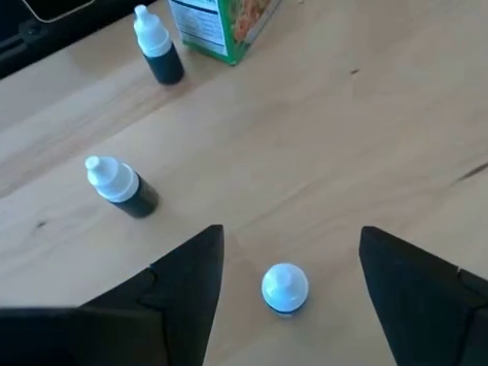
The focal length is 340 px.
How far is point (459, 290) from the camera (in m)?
0.065
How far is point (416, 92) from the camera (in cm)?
19.4
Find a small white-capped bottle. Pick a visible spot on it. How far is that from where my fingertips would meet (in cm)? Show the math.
Where the fingertips would meet: pixel (296, 240), depth ≈ 10.9 cm
Small white-capped bottle: pixel (284, 289), depth ≈ 14.1 cm
Forward = object depth − fingertip depth = 14.1 − 10.9 = 3.2 cm
Right of the fingertips ≈ -0.2 cm
Down from the fingertips ≈ 2.6 cm
Distance = √(forward² + right² + down²) = √(3.2² + (-0.2)² + 2.6²) = 4.1 cm
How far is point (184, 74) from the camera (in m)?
0.214
